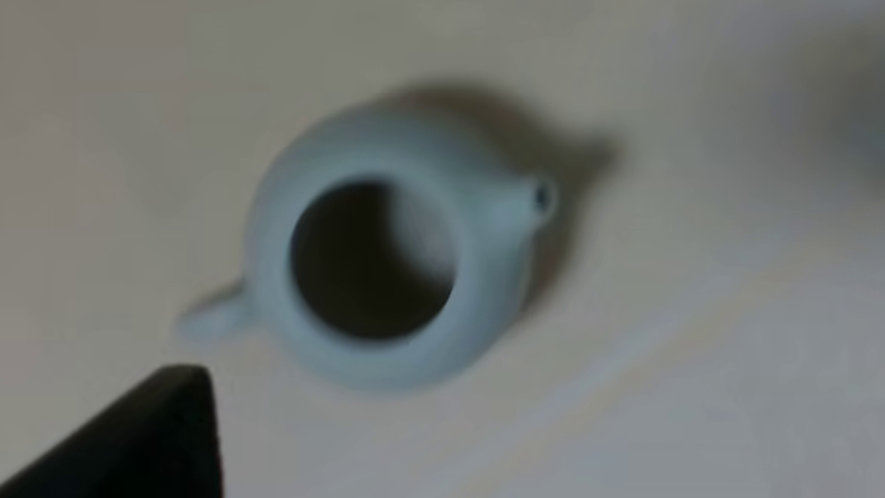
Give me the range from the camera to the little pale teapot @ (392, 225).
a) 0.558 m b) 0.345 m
b)
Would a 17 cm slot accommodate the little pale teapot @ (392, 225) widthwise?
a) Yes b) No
a)
